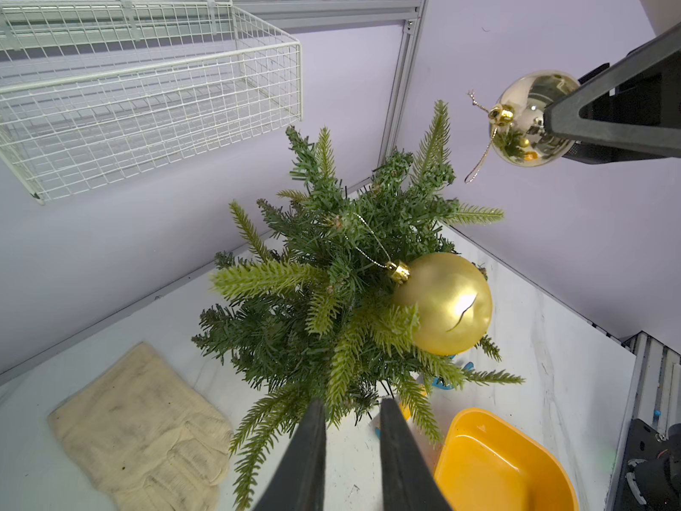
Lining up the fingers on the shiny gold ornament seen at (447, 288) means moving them 49mm right and 1mm up.
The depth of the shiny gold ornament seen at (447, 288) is 157mm.
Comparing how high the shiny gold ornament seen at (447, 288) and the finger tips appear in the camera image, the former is higher.
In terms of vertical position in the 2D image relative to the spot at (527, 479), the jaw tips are further up.
